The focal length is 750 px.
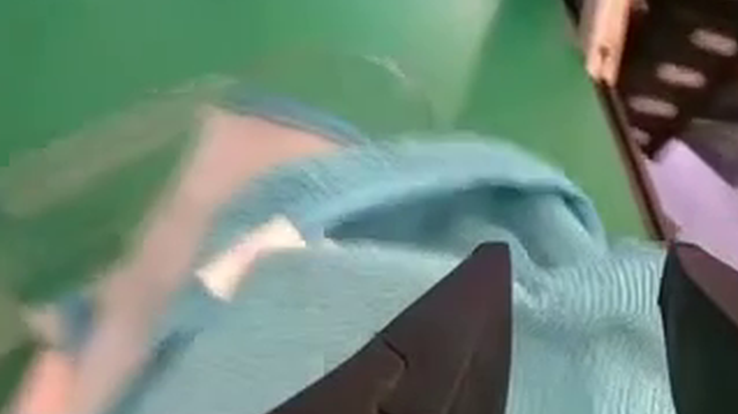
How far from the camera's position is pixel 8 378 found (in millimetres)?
280

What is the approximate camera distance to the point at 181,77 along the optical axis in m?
0.367

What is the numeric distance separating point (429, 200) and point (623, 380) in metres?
0.070

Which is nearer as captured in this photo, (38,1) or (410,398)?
(410,398)

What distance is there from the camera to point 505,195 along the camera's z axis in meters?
0.214

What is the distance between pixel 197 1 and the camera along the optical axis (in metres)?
0.396

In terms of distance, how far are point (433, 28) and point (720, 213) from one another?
151.6 cm

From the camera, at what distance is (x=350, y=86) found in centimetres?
39.8

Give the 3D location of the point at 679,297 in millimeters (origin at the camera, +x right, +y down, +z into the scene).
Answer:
(39, 11, 89)

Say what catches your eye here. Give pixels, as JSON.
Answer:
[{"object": "blue towel", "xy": [422, 255]}]

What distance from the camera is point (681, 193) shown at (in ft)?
5.566

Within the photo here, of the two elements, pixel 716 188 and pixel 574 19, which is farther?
pixel 716 188

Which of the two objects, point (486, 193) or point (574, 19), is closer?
point (486, 193)

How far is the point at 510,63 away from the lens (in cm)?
45.4

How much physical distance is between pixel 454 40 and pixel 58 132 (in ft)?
0.732

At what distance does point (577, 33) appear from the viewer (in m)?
0.496

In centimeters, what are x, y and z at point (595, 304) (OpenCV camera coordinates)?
(5.0, 2.2, 16.2)
